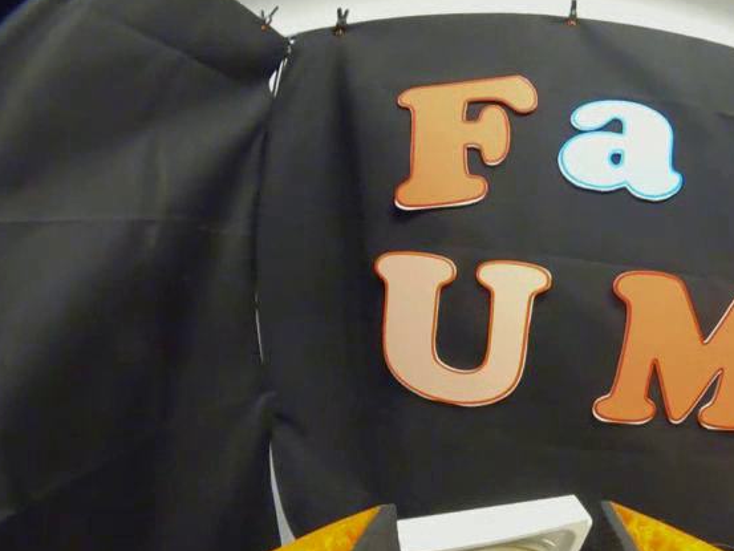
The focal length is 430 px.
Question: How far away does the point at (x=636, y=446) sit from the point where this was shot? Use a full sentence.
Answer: Seen from the camera, the point at (x=636, y=446) lies at a depth of 58.4 cm.

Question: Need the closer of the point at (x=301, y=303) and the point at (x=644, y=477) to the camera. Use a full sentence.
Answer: Between the point at (x=301, y=303) and the point at (x=644, y=477), the lens is nearest to the point at (x=644, y=477).

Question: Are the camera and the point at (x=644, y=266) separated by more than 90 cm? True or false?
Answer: false

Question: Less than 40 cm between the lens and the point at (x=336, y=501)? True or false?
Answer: false

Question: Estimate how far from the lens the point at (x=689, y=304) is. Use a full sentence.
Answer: The scene depth at the point at (x=689, y=304) is 56.6 cm.

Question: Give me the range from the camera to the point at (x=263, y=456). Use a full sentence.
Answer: The point at (x=263, y=456) lies at roughly 88.9 cm from the camera.

